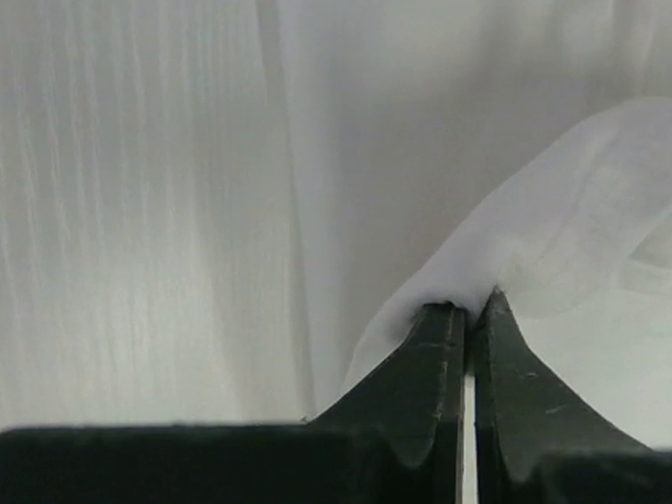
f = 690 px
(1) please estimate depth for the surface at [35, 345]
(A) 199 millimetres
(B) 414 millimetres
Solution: (A) 199 millimetres
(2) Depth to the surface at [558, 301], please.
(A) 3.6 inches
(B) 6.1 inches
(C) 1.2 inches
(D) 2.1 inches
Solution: (B) 6.1 inches
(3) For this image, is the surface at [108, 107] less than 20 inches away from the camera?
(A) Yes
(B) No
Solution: (A) Yes
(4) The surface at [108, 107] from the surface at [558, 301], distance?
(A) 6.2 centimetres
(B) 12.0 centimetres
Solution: (B) 12.0 centimetres
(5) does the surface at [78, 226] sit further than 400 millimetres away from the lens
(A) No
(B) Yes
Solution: (A) No
